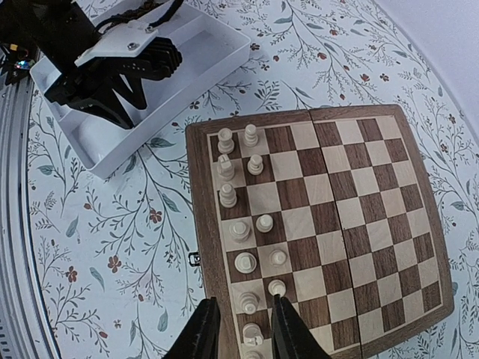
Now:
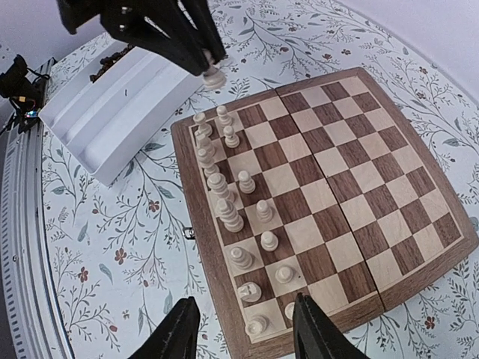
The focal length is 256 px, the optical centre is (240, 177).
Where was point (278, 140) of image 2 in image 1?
[304, 176]
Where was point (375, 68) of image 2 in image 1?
[409, 105]
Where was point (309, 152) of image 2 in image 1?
[332, 198]
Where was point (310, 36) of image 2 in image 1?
[351, 47]
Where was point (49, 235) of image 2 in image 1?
[33, 221]
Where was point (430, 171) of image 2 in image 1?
[434, 238]
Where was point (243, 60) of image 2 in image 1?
[276, 58]
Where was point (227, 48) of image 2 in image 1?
[259, 36]
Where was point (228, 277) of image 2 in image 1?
[231, 314]
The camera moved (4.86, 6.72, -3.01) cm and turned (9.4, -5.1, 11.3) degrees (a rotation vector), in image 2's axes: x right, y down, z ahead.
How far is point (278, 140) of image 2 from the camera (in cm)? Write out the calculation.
Same point in image 1: (304, 176)
Lens distortion: small
Without the rotation = (304, 176) rotated by (-9.4, 5.1, -11.3) degrees = (332, 203)
Shift in y = 203 - 140 = 63 px
Pixels from centre = 203 - 177 = 26 px
Depth = (focal length * move down - pixels from centre * move ahead) / shift = (256 * 6.72 - 26 * (-3.01)) / 63 = (1720.32 - (-78.26)) / 63 = 1798.58 / 63 = 28.5 cm
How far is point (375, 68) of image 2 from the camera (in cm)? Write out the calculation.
Same point in image 1: (409, 105)
Lens distortion: too large to triangulate
Depth by eye: about 35.2 cm
